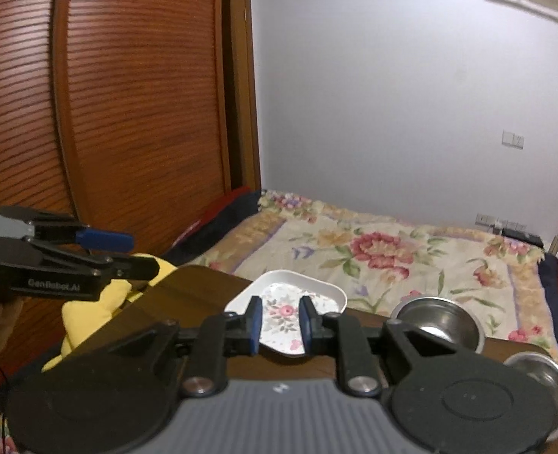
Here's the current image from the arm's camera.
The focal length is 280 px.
Operator: Tell me how far into the scene pixel (205, 77) sits, measured from the camera. Answer in m. Answer in JSON.
Robot: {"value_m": 0.98}
Operator: Say the depth of pixel (353, 57). Answer in m. Answer in JSON.
Robot: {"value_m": 1.59}
Operator: Where along the depth axis is pixel (256, 140), counting from the camera, in m? Answer in JSON.
Robot: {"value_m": 2.19}
Operator: Is pixel (347, 188) or is pixel (491, 189) the farther one from the camera? Answer in JSON.
Robot: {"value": "pixel (347, 188)"}
Operator: Guess how far pixel (431, 51) is from the lens. Answer in m. Answer in JSON.
Robot: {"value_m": 1.31}
